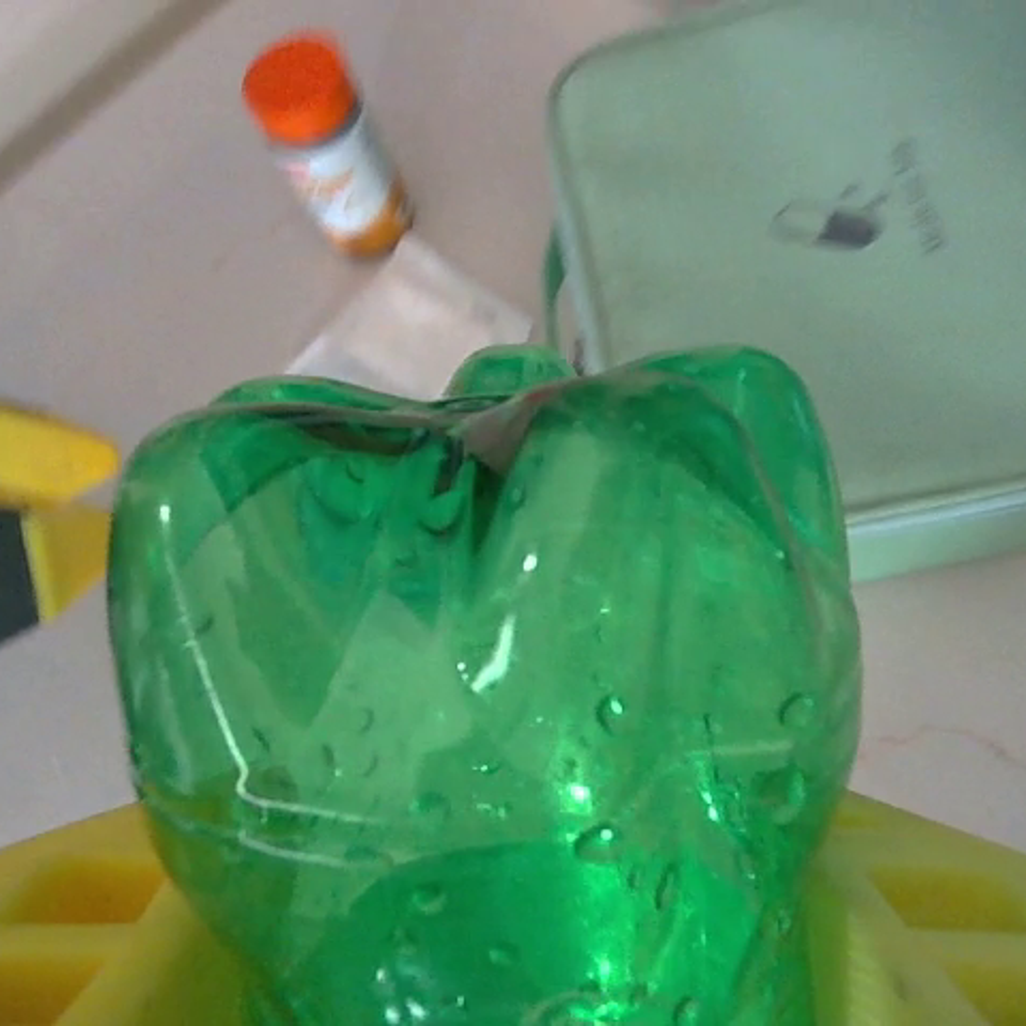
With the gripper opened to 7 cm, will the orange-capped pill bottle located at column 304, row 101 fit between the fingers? yes
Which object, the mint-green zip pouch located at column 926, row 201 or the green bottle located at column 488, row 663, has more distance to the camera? I think the mint-green zip pouch.
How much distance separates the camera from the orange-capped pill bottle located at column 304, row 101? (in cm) Looks like 38.3 cm.
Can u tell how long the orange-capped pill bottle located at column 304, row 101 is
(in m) I make the orange-capped pill bottle located at column 304, row 101 about 0.115 m.
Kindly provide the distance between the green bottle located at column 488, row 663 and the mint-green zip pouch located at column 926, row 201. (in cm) Around 33.7 cm.
